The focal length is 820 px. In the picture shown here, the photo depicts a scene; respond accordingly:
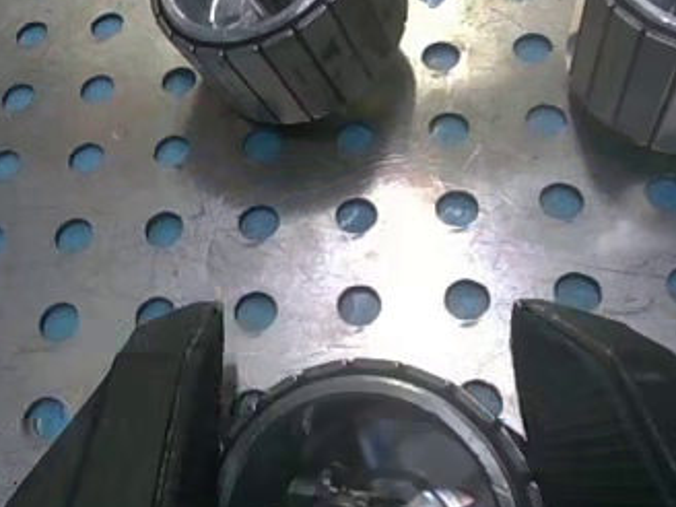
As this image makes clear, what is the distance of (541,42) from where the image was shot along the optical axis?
149mm

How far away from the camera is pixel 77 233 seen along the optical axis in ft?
0.459

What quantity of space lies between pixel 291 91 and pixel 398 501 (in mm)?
66

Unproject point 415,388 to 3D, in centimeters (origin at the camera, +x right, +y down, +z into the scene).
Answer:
(0.9, 1.6, 9.7)

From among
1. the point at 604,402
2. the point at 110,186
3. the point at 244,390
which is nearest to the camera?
the point at 604,402

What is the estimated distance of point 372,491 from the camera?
95 mm

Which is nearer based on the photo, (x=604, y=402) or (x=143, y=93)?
(x=604, y=402)

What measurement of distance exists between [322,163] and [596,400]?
7.2cm

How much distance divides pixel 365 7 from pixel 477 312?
0.162ft

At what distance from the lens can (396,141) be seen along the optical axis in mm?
142

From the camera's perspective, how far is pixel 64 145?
0.489ft

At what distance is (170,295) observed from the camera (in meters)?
0.132

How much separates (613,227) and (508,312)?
0.022 metres

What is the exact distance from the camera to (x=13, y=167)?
0.490 ft

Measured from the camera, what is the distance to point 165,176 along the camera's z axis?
14.3 centimetres

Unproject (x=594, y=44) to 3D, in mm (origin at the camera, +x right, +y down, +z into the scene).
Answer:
(37, -31, 122)

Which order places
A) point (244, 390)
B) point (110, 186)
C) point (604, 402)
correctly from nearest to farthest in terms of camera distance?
point (604, 402) < point (244, 390) < point (110, 186)

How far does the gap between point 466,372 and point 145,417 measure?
5.7 cm

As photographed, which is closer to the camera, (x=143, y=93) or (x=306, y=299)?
(x=306, y=299)

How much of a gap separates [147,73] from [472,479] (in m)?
0.101

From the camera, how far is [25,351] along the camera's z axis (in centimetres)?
12.9

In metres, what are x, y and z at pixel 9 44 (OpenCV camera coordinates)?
(-0.069, -0.044, 0.164)
